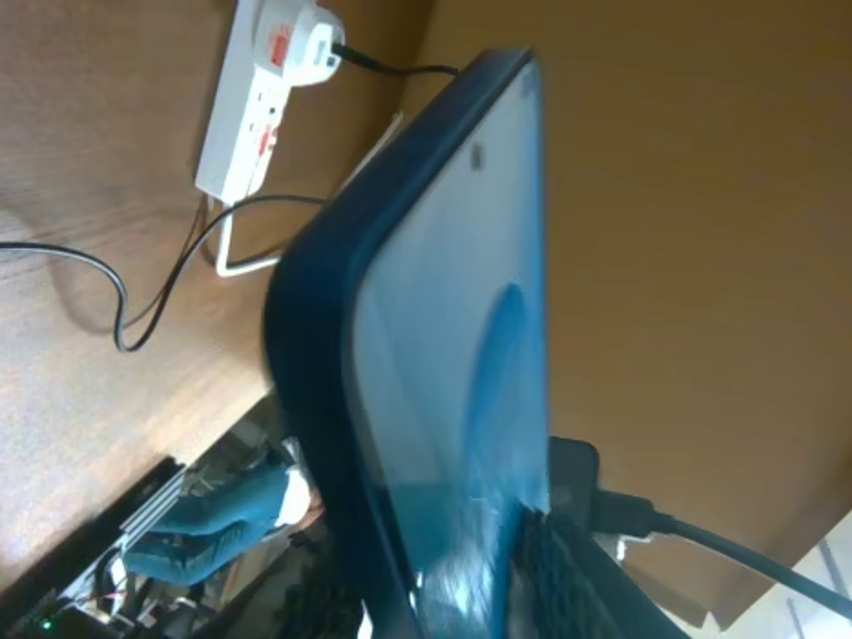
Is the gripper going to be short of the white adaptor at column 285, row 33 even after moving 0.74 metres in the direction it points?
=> Nope
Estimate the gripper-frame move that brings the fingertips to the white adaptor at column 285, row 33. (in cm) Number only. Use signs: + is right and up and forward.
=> (-10.8, 7.6, 33.6)
